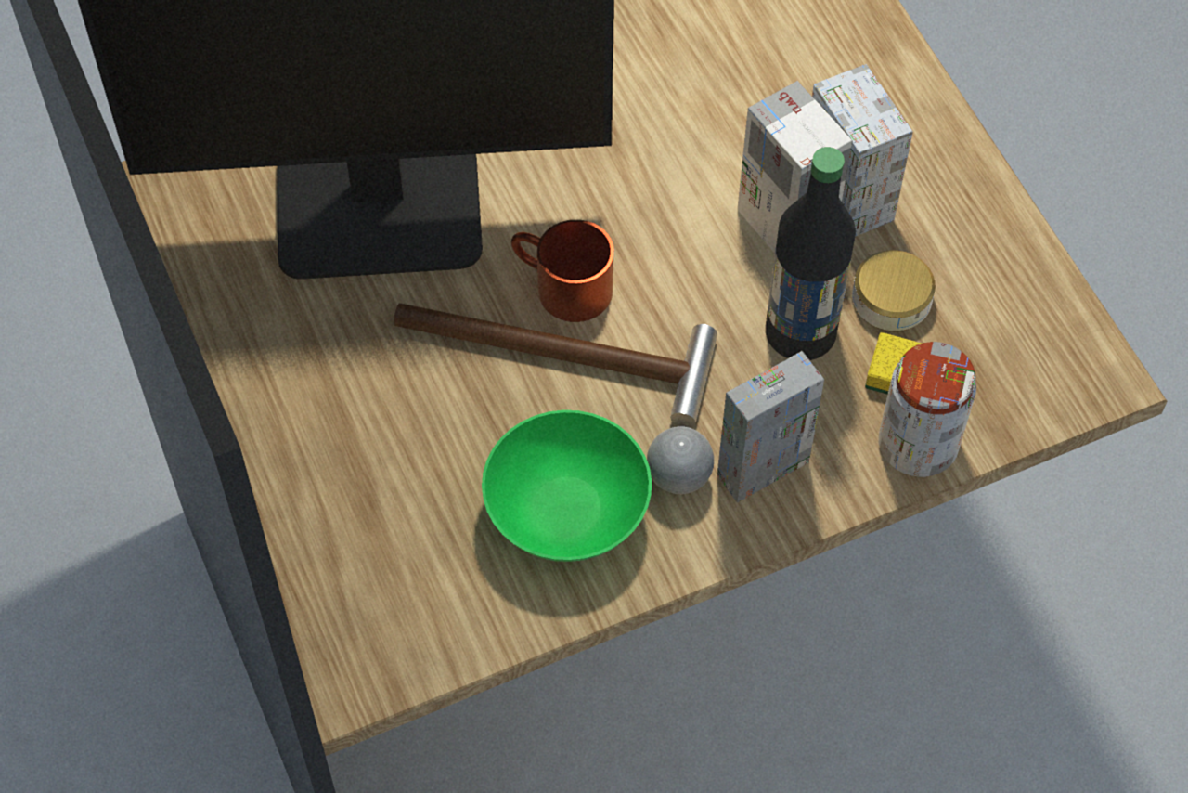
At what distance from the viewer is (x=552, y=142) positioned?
7.584 feet

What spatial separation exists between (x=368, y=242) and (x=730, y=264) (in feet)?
1.280

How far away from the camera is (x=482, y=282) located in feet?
7.719

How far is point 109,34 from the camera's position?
2.110m

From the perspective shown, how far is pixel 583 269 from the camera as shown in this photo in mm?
2357

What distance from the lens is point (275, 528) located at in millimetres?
2202

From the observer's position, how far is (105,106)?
3494mm

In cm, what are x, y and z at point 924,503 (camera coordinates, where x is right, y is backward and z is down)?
(33.6, -223.1, 10.9)

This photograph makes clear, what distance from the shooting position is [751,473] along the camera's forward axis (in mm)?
2179

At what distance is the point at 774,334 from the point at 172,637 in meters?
1.138

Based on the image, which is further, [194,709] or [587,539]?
[194,709]

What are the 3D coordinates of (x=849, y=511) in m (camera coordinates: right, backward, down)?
(0.258, -2.215, 0.115)

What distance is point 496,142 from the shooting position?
230.4 cm

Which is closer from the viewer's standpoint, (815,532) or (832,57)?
(815,532)

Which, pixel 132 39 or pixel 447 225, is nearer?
pixel 132 39

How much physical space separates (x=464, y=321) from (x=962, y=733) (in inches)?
41.75

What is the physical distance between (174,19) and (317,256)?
348 mm
